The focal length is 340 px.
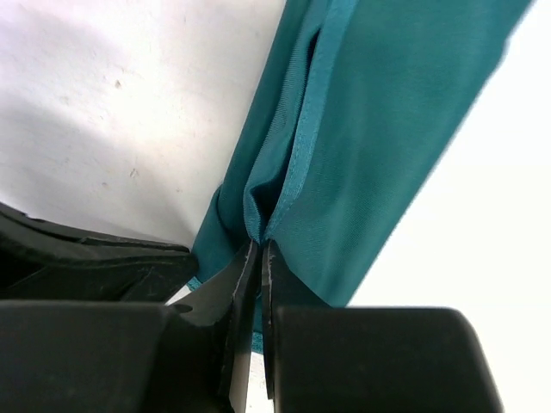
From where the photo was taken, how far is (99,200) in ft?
0.62

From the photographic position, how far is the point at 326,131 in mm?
149

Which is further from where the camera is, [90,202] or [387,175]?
[90,202]

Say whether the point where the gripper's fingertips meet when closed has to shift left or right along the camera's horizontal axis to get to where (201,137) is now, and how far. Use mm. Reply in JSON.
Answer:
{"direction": "left", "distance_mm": 31}

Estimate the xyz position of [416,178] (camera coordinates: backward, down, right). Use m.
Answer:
(-0.155, -0.015, 0.065)

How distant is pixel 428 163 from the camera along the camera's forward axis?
153 mm

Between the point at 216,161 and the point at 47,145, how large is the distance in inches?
3.76

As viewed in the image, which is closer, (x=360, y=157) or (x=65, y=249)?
(x=65, y=249)

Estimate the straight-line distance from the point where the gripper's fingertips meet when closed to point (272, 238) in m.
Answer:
0.008

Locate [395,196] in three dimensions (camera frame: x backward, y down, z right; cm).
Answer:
(-15.8, -0.7, 5.6)

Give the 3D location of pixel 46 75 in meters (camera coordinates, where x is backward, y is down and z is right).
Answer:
(-0.167, -0.069, -0.115)

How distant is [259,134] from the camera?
0.15 meters

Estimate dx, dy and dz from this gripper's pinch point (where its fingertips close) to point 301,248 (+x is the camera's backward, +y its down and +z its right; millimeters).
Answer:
(-13, 1, 19)

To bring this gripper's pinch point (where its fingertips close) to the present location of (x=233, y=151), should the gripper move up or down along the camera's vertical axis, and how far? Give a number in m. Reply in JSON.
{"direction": "up", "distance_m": 0.046}

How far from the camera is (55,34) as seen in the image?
15.9cm

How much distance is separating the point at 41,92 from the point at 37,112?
0.037 feet

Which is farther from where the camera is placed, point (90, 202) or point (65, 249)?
point (90, 202)

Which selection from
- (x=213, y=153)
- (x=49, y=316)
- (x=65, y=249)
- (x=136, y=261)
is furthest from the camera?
(x=213, y=153)

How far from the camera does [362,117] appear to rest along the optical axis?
0.15 m

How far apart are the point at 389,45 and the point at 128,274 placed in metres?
0.15

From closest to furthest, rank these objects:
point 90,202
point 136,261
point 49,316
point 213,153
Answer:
point 49,316, point 136,261, point 213,153, point 90,202

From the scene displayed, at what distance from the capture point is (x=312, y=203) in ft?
0.52

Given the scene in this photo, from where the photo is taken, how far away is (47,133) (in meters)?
0.18

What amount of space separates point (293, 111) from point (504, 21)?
89mm

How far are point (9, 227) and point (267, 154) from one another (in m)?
0.09

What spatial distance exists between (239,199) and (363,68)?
3.22 inches

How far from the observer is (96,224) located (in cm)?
19.7
